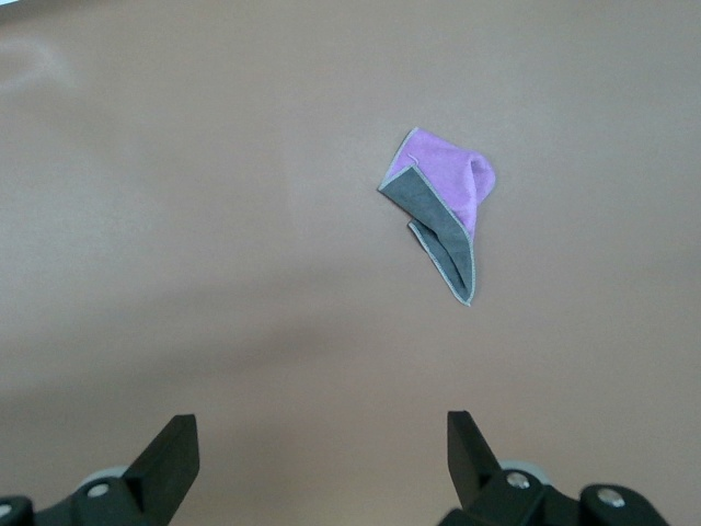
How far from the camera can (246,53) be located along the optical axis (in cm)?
59.5

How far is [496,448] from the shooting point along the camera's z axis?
64.9cm

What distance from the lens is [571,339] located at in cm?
63.1

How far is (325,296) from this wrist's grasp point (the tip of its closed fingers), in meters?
0.465

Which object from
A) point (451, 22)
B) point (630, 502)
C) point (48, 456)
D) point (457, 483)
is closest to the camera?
point (630, 502)

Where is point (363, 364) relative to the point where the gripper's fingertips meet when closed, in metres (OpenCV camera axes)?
(0.025, 0.089, 0.471)

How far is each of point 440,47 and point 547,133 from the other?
0.638 feet

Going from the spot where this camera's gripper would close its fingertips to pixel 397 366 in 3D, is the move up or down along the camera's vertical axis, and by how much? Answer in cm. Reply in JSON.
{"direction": "down", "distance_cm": 9.3}

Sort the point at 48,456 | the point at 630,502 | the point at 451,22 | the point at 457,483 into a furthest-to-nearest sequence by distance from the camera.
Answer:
the point at 48,456
the point at 451,22
the point at 457,483
the point at 630,502

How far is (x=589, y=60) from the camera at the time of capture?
0.591m

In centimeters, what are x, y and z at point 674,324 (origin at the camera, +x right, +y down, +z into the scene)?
(47.9, 9.0, 62.6)

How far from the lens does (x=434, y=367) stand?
635 mm

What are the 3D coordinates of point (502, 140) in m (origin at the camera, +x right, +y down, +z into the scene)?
(0.215, -0.179, 0.609)

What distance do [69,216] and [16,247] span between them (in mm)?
88

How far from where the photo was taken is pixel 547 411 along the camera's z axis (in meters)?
0.642

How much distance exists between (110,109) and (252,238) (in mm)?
275

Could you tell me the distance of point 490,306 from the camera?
628 mm

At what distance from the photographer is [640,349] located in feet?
2.072

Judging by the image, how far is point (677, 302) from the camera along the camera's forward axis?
2.043 ft

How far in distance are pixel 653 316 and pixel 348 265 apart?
1.509ft

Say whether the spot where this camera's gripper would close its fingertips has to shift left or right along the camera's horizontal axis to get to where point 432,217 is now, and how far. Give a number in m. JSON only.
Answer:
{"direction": "right", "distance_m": 0.124}

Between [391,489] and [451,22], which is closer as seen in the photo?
[451,22]

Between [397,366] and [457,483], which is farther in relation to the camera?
[397,366]

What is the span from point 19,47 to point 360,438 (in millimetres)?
752

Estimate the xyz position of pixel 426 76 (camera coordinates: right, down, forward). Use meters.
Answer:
(0.104, -0.268, 0.599)

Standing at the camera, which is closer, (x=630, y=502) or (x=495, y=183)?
(x=630, y=502)

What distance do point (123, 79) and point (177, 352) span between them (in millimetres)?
403
